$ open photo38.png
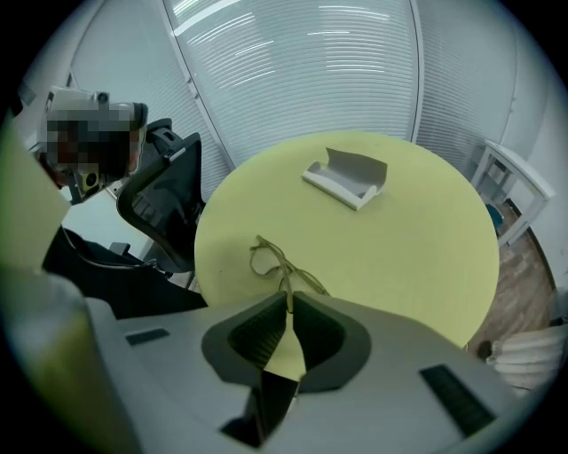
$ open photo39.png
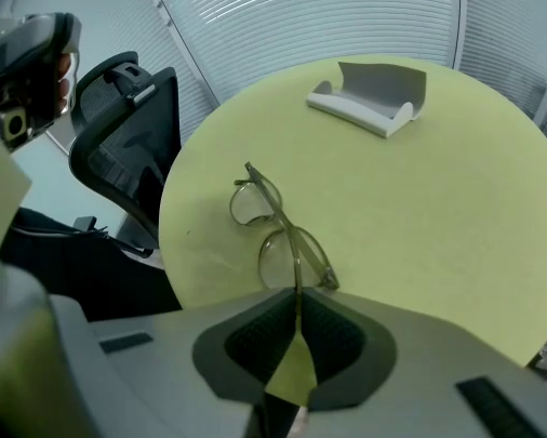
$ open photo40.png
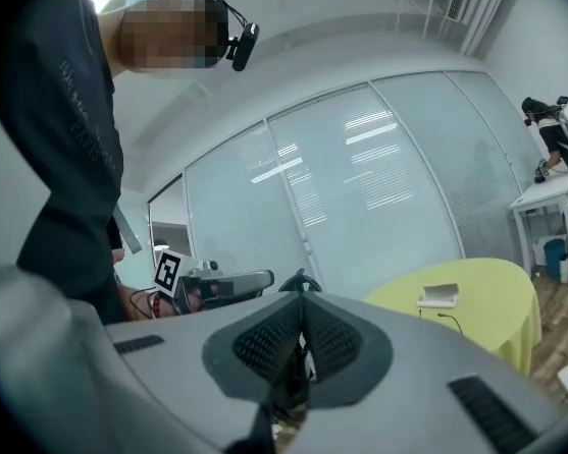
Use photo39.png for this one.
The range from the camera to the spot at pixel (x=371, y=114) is fifteen centimetres.
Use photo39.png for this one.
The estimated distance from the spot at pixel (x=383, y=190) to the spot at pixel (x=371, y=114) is eleven centimetres.
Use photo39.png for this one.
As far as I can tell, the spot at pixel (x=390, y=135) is fifteen centimetres from the camera.
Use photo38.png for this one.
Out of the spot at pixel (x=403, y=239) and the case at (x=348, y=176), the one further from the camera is the case at (x=348, y=176).
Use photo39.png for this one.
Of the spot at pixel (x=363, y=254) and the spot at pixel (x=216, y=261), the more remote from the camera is the spot at pixel (x=216, y=261).
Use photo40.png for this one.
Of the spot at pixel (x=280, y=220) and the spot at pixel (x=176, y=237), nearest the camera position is the spot at pixel (x=280, y=220).
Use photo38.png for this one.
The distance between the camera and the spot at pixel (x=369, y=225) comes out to twenty centimetres.
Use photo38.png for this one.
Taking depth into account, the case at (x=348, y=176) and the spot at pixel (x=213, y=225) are thirty-four centimetres apart.
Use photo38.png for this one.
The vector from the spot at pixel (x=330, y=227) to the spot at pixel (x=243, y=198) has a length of twenty-three centimetres.
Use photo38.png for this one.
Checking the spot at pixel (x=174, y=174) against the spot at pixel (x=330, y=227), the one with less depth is the spot at pixel (x=330, y=227).
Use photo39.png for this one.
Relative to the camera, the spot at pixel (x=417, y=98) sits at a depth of thirteen centimetres.
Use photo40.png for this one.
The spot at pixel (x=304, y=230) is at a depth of one hundred eight centimetres.
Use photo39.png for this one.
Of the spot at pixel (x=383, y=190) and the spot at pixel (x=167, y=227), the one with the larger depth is the spot at pixel (x=167, y=227).
